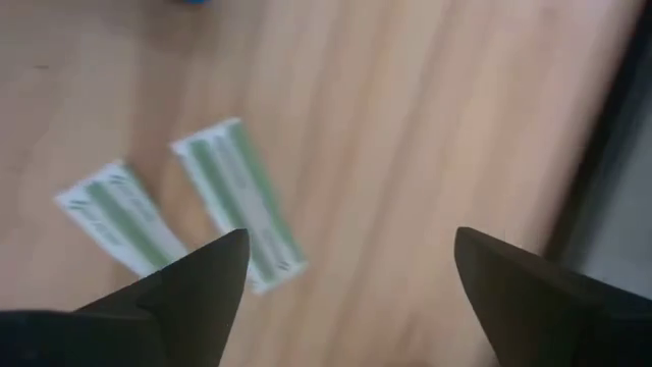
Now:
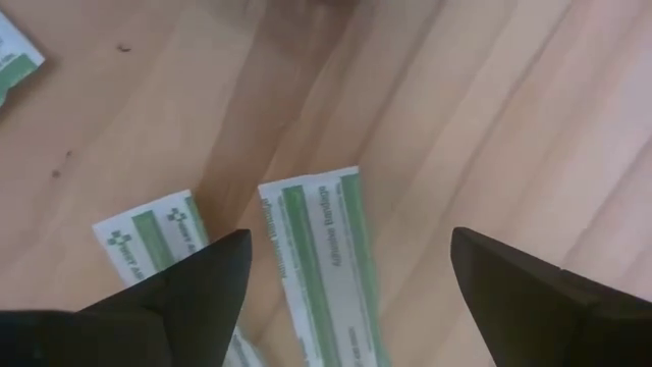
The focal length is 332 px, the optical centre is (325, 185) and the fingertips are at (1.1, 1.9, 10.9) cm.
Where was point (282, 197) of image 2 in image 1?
[191, 149]
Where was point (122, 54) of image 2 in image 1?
[40, 72]
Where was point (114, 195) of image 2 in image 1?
[65, 173]
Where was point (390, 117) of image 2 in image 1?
[252, 79]
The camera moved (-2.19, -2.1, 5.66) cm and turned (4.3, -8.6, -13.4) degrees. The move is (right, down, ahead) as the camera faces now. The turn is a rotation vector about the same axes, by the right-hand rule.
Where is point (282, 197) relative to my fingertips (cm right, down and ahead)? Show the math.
Match in image 1: (191, 149)
Lens distortion: small
Corrected for the turn = (191, 149) rotated by (-4.3, 8.6, 13.4) degrees = (255, 152)
Shift in y = 152 - 197 = -45 px
Pixels from centre = 152 - 185 = -33 px
Depth = (focal length * move down - pixels from centre * move ahead) / shift = (332 * (-2.1) - (-33) * 5.66) / (-45) = (-697.2 - (-186.78)) / (-45) = -510.42 / (-45) = 11.3 cm
Right of the camera = (x - centre x) * depth / focal length = (282 - 325) * 11.3 / 332 = -1.5 cm
Down from the camera = (y - centre y) * depth / focal length = (197 - 185) * 11.3 / 332 = 0.4 cm
From the fingertips = (right, down, depth) - fingertips = (-1.5, 0.4, 11.3) - (1.1, 1.9, 10.9) = (-2.6, -1.5, 0.4) cm
Is that point where the fingertips would close? maybe
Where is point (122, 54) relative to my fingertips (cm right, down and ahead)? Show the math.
Match in image 1: (40, 72)
Lens distortion: small, but there's too little parallax to triangulate reliably
Depth ~ 10.1 cm
Right of the camera = (x - centre x) * depth / focal length = (122 - 325) * 10.1 / 332 = -6.2 cm
Down from the camera = (y - centre y) * depth / focal length = (54 - 185) * 10.1 / 332 = -4.0 cm
From the fingertips = (right, down, depth) - fingertips = (-6.2, -4.0, 10.1) - (1.1, 1.9, 10.9) = (-7.3, -5.9, -0.8) cm
Is that point where the fingertips would close? no
